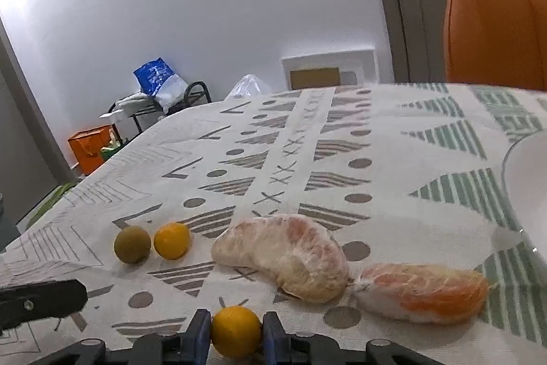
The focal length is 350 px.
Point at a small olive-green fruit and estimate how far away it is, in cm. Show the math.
Position in the image: (133, 241)
Edges: (124, 228), (140, 260)
Span in the image = √((140 − 124)² + (260 − 228)²) = 36 px
Actual span ≈ 2.6 cm
Depth = focal length × actual span ÷ span in the image = 350 × 2.6 ÷ 36 = 25.3 cm
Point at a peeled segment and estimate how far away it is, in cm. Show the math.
Position in the image: (292, 249)
Edges: (273, 280), (301, 215)
Span in the image = √((301 − 273)² + (280 − 215)²) = 71 px
Actual span ≈ 4.1 cm
Depth = focal length × actual span ÷ span in the image = 350 × 4.1 ÷ 71 = 20.2 cm
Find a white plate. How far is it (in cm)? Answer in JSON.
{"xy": [537, 179], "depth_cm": 15.9}
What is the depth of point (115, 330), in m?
0.199
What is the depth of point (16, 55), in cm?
197.3
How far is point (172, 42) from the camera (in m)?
1.698
